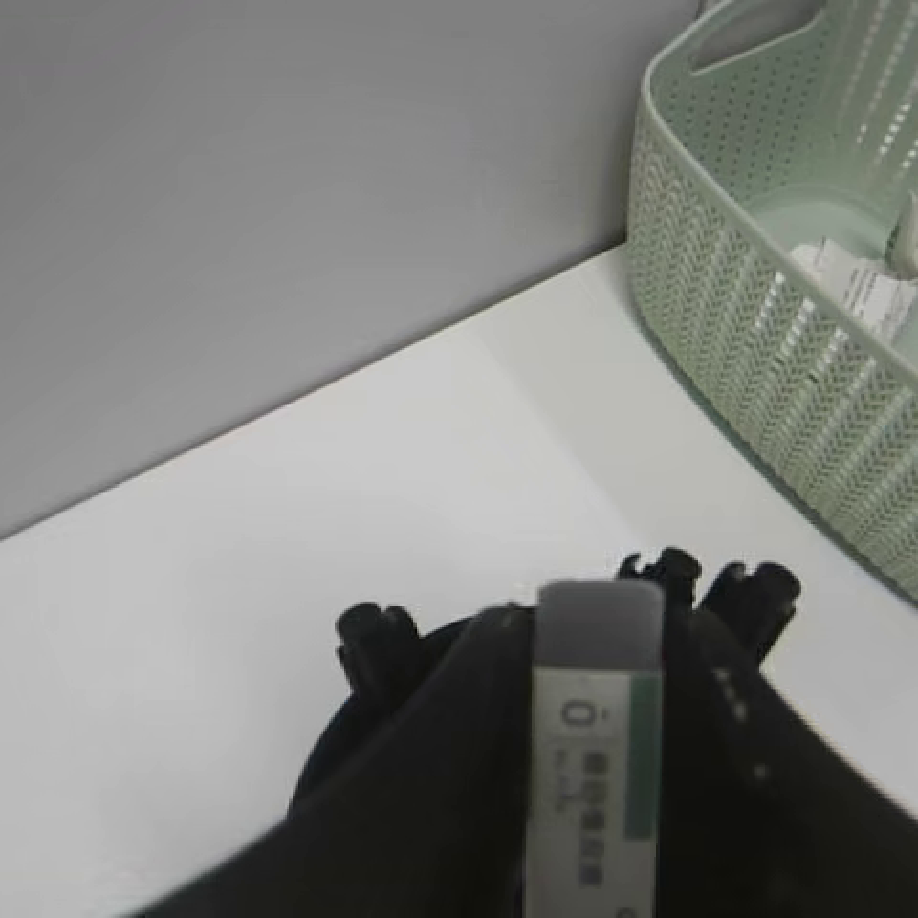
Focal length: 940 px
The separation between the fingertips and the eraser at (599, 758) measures 1.7 centimetres.
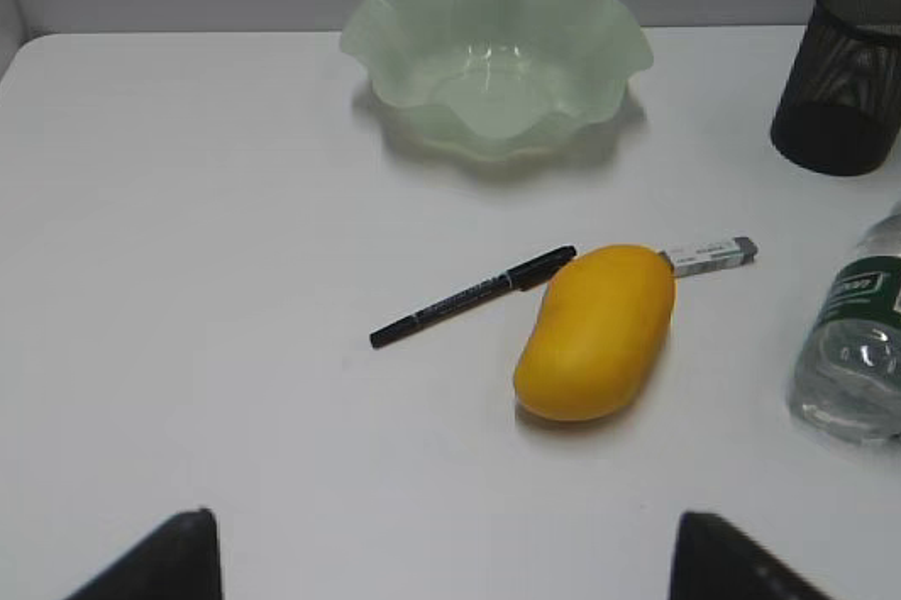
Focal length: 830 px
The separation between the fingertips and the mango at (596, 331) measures 29.4 centimetres.
